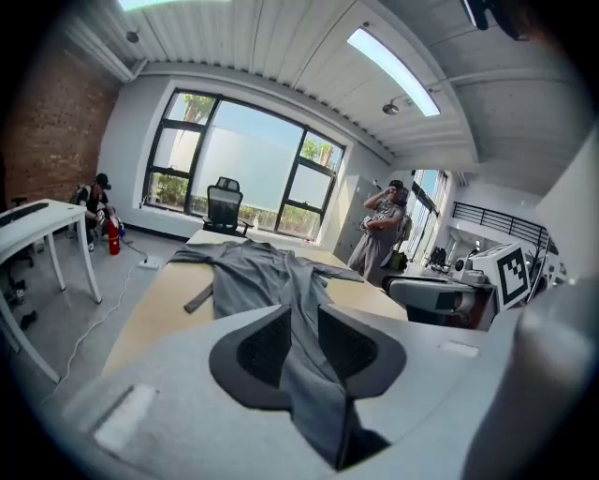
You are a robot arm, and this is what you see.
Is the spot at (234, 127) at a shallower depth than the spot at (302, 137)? yes
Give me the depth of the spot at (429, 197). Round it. It's roughly 416 centimeters from the lens.
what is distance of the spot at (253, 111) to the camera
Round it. It's about 191 centimeters away.
